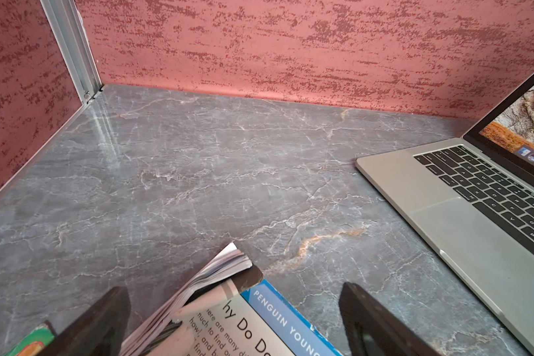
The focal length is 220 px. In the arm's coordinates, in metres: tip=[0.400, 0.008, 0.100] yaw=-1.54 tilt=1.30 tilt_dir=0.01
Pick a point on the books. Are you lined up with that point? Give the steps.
Books: at (263, 336)
Going straight down, the gripper lands at: (224, 343)
Offset right in the image ≈ 0.026 m
Offset up in the image ≈ 0.004 m
Image right, in the arm's axes = (cos(yaw), sin(yaw)) = (cos(-1.54), sin(-1.54)) = (0.031, -1.000)
Image up, in the arm's axes = (-sin(yaw), cos(yaw)) = (1.000, 0.031)
Move = offset right × image right + offset up × image up = 0.026 × (0.031, -1.000) + 0.004 × (1.000, 0.031) = (0.005, -0.026) m
New position = tip + move = (0.400, 0.008) + (0.005, -0.026) = (0.405, -0.018) m
Distance to move = √(0.005² + (-0.026)²) = 0.026 m
Lined up (within 0.02 m)? 0.026 ≥ 0.02, so no
